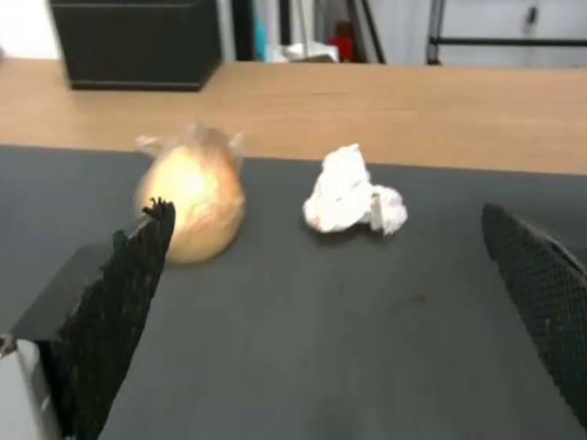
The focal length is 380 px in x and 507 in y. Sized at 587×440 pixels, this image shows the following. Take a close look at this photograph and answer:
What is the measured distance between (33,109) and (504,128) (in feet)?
1.970

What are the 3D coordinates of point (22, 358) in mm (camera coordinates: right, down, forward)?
(-49, 19, 70)

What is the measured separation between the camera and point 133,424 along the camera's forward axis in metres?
0.205

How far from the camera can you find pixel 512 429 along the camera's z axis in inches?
7.35

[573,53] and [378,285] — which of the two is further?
[573,53]

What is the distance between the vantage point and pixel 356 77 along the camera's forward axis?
22.13 inches

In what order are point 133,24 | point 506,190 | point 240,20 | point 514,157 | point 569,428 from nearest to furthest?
point 569,428
point 506,190
point 514,157
point 133,24
point 240,20

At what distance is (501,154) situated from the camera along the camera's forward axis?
16.25 inches

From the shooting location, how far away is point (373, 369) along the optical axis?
0.705ft

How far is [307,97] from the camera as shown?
20.05 inches

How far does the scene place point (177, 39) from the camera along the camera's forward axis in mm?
501

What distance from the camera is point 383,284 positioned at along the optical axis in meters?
0.260

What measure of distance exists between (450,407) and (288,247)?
14.1 centimetres

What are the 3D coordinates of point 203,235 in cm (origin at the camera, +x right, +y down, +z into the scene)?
(-6.3, 0.8, 27.0)

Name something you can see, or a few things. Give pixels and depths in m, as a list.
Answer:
- small cream knotted bag (194, 195): 0.269 m
- crumpled tissue (352, 192): 0.286 m

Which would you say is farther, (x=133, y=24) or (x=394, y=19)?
(x=394, y=19)

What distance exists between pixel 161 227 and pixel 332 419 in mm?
127

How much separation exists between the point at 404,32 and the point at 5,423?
2.919 metres
